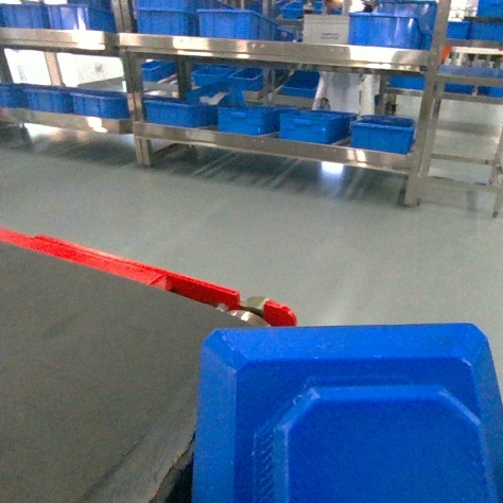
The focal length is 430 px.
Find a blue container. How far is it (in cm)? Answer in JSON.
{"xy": [373, 29], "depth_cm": 225.7}
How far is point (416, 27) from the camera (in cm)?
225.2
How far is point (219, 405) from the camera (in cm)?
6.3
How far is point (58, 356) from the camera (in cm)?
39.4
